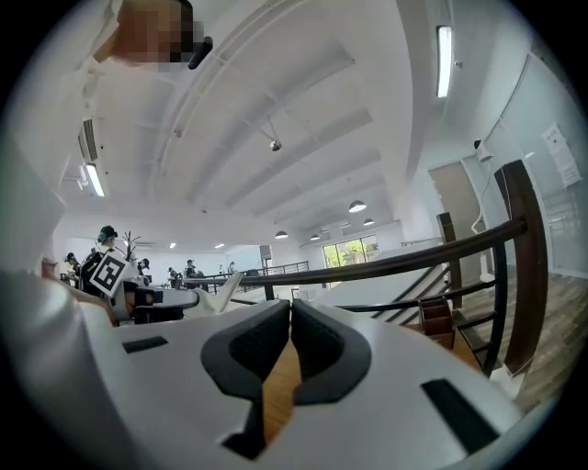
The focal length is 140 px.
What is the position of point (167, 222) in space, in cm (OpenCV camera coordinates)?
(-523.8, -45.2, 464.0)

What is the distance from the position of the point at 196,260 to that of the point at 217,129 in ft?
17.22

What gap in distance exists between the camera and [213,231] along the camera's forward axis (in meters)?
5.31

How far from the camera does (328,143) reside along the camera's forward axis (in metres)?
3.13

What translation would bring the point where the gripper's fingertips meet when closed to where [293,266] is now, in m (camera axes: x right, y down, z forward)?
(0.046, 1.461, 6.067)

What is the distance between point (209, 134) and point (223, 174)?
1.49 m

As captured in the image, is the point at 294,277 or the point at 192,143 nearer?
the point at 294,277

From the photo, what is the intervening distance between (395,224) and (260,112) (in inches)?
257.99

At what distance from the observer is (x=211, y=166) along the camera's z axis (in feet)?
10.75

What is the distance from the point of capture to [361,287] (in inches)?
80.38

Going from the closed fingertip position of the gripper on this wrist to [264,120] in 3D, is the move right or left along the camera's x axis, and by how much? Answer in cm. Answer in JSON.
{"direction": "left", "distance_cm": 54.0}

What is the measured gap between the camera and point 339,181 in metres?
4.77

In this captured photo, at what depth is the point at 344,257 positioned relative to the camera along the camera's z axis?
20.459 ft

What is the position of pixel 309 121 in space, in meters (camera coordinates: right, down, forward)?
(0.363, -2.462, 2.552)

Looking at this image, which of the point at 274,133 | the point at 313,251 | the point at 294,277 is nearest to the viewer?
the point at 294,277

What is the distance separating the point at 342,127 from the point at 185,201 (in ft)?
18.74

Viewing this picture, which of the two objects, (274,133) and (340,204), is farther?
(340,204)

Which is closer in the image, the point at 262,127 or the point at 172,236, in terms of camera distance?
the point at 262,127

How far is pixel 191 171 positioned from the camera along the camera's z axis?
3189 millimetres

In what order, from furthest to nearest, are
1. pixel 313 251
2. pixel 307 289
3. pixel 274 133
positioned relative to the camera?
pixel 307 289 > pixel 313 251 > pixel 274 133

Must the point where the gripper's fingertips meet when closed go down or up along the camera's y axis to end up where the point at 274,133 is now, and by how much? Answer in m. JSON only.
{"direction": "up", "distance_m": 1.892}

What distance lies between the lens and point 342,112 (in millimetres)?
2341

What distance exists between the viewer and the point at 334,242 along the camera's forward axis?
6326 millimetres

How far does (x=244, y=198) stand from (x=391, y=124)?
16.017 feet

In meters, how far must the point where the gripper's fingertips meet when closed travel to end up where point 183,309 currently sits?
0.22

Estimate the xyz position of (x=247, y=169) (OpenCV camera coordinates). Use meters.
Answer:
(-1.335, -1.902, 3.790)

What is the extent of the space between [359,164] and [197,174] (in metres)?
4.99
